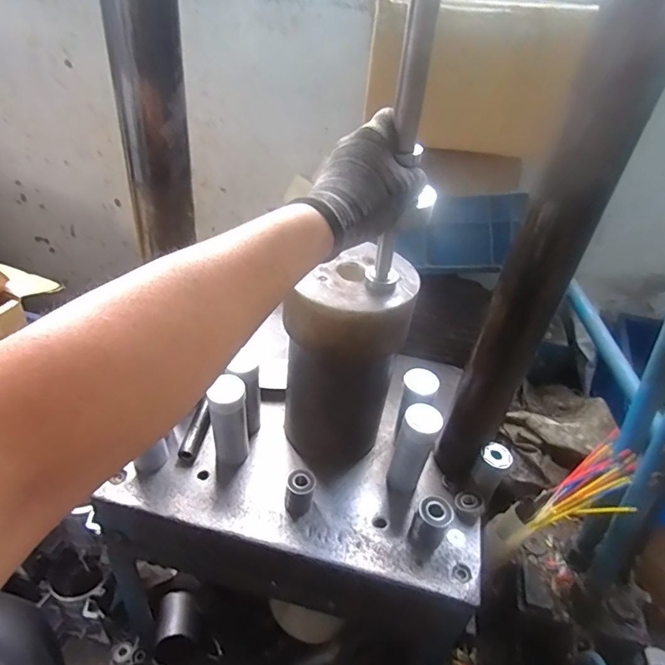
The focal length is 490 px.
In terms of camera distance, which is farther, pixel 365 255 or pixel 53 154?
pixel 53 154

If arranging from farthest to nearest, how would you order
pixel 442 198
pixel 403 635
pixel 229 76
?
pixel 229 76
pixel 442 198
pixel 403 635

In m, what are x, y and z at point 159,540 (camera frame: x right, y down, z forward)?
(-0.224, 0.270, 0.630)

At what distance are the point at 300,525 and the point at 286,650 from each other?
0.369 m

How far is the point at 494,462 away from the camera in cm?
58.6

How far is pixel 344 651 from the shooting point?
77.4 centimetres

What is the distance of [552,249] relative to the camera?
43.9 cm

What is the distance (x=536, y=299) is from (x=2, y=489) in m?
0.439

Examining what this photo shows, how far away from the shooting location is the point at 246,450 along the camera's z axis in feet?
2.042

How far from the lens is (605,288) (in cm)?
108.1

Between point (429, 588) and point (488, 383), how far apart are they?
0.233m

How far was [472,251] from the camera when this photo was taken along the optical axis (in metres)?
0.758

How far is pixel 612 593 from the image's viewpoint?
2.055 ft

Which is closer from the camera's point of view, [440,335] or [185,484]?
[185,484]

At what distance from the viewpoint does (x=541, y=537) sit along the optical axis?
0.678m

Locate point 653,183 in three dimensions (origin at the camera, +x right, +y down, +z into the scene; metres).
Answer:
(0.634, -0.294, 0.960)

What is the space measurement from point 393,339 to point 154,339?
30.1cm

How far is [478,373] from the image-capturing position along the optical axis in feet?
1.819

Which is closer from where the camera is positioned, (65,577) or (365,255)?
(365,255)

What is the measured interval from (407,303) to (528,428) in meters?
0.420

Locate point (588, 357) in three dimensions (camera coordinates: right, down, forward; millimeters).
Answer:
(548, 55, 1040)

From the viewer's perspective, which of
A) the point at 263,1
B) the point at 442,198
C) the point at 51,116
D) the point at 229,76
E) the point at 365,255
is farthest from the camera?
the point at 51,116

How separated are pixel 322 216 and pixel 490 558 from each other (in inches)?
20.27
